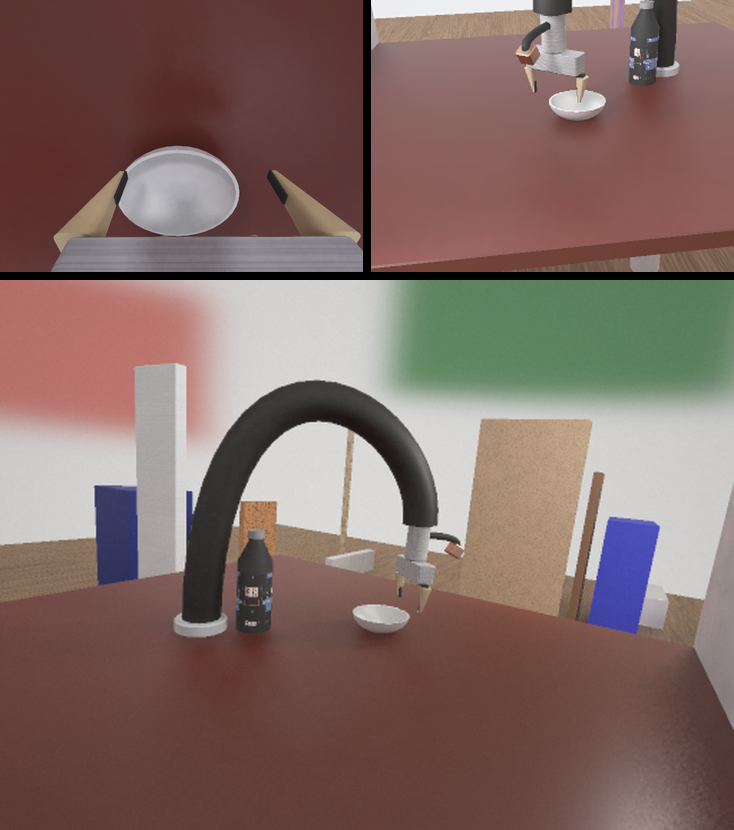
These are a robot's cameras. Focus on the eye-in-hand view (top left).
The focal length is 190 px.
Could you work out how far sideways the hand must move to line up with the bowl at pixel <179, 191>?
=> 1.4 centimeters to the left
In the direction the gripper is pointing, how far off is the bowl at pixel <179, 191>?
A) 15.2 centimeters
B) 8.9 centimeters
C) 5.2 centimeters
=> C) 5.2 centimeters
